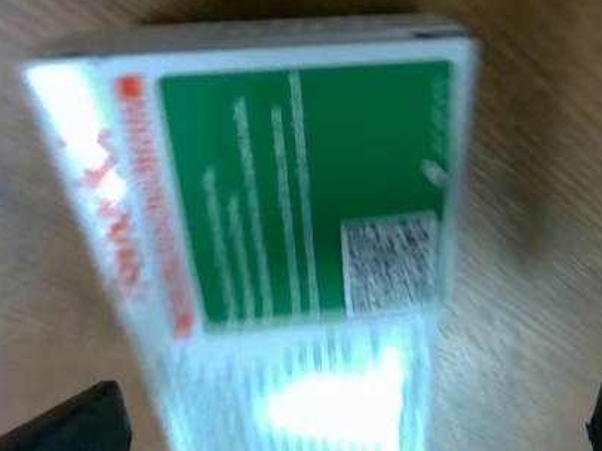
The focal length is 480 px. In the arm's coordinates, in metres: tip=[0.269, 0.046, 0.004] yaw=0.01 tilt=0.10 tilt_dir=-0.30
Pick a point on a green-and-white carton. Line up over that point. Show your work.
Green-and-white carton: at (255, 140)
Where the gripper would land: (360, 405)
Gap right in the image: about -0.013 m
Gap up in the image: about 0.058 m
Image right, in the arm's axes = (cos(yaw), sin(yaw)) = (cos(0.01), sin(0.01)) = (1.000, 0.010)
Image up, in the arm's axes = (-sin(yaw), cos(yaw)) = (-0.010, 1.000)
Move = gap right * image right + gap up * image up = -0.013 * (1.000, 0.010) + 0.058 * (-0.010, 1.000) = (-0.014, 0.058) m
New position = tip + move = (0.269, 0.046) + (-0.014, 0.058) = (0.255, 0.104) m
Distance to move = sqrt((-0.014)^2 + 0.058^2) = 0.060 m
Lined up to begin with (within 0.02 m)? 0.060 >= 0.02, so no
